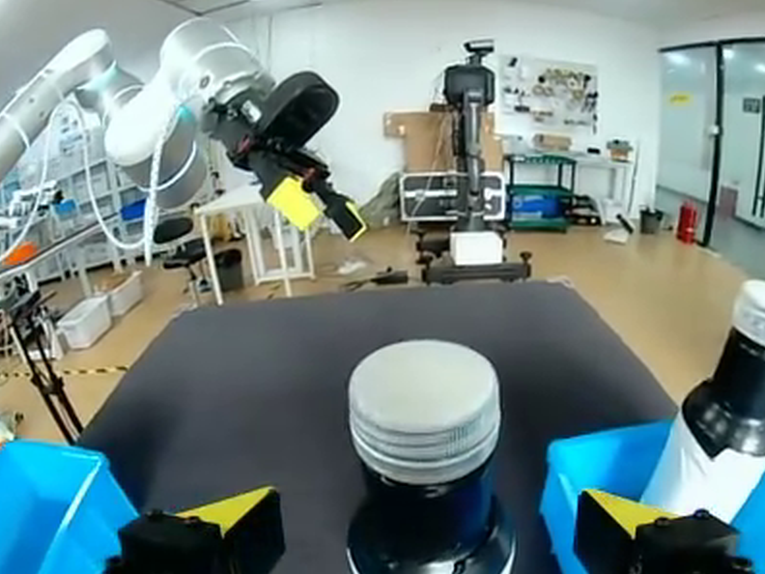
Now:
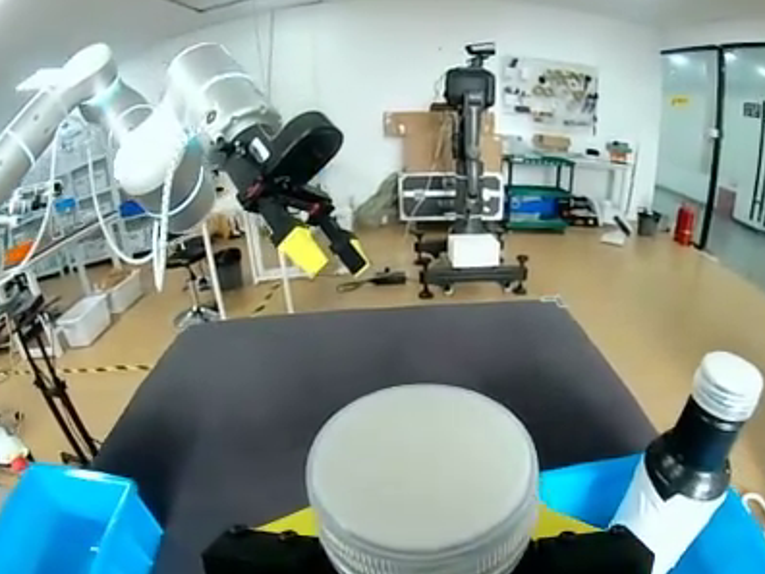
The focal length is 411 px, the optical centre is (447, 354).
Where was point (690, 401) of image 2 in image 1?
[733, 333]
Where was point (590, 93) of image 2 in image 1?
[589, 92]
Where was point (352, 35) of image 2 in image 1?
[351, 37]
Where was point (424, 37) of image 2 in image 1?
[420, 38]
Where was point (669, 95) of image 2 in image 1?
[668, 93]
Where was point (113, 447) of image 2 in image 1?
[96, 430]
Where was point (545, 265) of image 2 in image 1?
[549, 263]
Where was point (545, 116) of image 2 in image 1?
[545, 116]
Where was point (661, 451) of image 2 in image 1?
[704, 401]
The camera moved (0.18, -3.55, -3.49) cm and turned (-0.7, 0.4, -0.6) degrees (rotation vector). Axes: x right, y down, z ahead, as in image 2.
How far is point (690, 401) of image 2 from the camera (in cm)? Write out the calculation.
In image 1: (733, 333)
Lens distortion: too large to triangulate
Estimated depth ≈ 19.4 cm
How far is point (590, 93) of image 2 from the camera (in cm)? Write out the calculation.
In image 1: (589, 92)
Lens distortion: too large to triangulate
Estimated depth ≈ 357.6 cm
